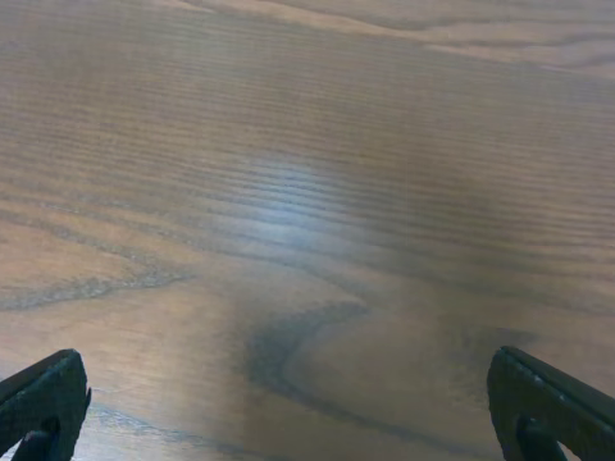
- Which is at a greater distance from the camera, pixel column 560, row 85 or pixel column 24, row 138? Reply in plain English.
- Probably pixel column 560, row 85.
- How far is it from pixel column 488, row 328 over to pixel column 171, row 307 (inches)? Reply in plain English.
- Roughly 5.6 inches.
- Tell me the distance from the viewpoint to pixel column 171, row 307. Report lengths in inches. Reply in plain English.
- Pixel column 171, row 307 sits about 7.0 inches away.
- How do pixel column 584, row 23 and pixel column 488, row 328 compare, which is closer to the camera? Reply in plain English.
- Pixel column 488, row 328, I think.
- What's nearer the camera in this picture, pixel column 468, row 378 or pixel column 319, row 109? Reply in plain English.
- The closer one is pixel column 468, row 378.
